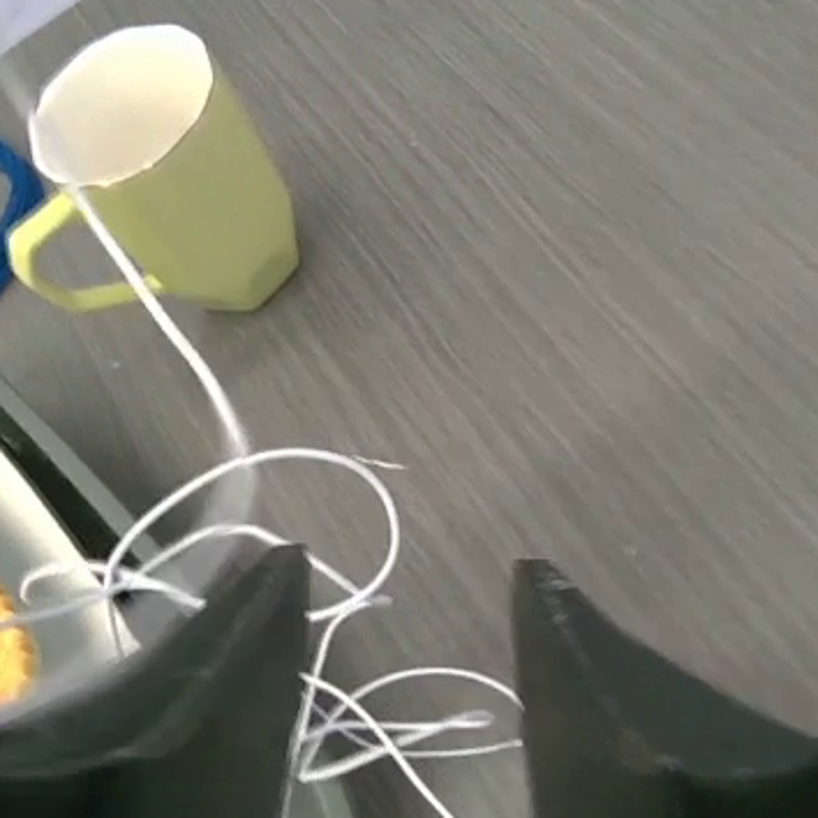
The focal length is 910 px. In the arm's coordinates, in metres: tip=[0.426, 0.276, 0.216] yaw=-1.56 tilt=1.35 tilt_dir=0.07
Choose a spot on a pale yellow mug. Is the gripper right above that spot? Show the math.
Pale yellow mug: pixel (139, 123)
Going straight down, the gripper lands at: (550, 761)
Error right in the image ~ -0.156 m
Error up in the image ~ 0.260 m
Image right, in the arm's axes = (cos(yaw), sin(yaw)) = (cos(-1.56), sin(-1.56)) = (0.011, -1.000)
Image up, in the arm's axes = (-sin(yaw), cos(yaw)) = (1.000, 0.011)
Move = error right * image right + error up * image up = -0.156 * (0.011, -1.000) + 0.260 * (1.000, 0.011) = (0.258, 0.159) m
Target = tip + move = (0.426, 0.276) + (0.258, 0.159) = (0.684, 0.435) m
Length of the move = sqrt(0.258**2 + 0.159**2) = 0.303 m
Lined up (within 0.02 m)? 0.303 >= 0.02, so no
